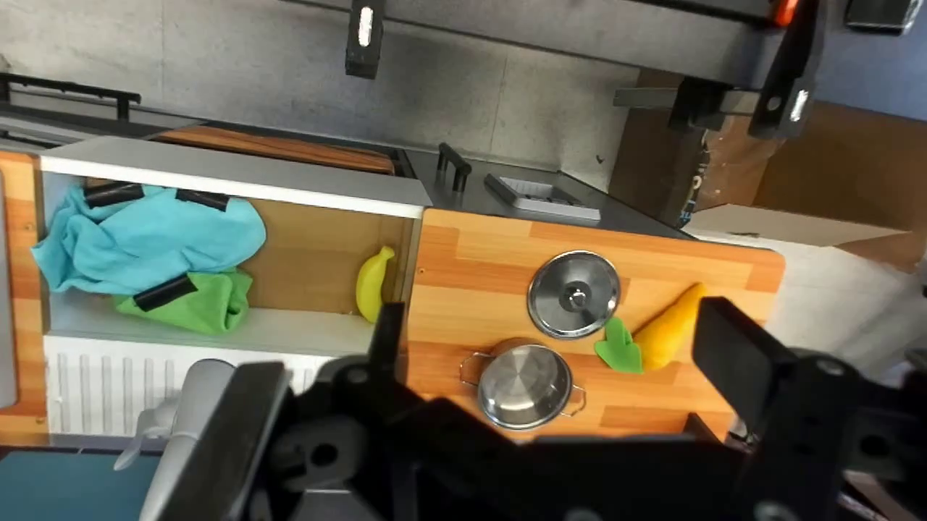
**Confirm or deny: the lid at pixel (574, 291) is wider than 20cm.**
No.

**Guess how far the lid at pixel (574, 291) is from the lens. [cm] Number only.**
53.5

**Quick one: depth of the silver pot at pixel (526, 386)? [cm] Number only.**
55.8

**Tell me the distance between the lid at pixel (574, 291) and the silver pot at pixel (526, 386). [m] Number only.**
0.113

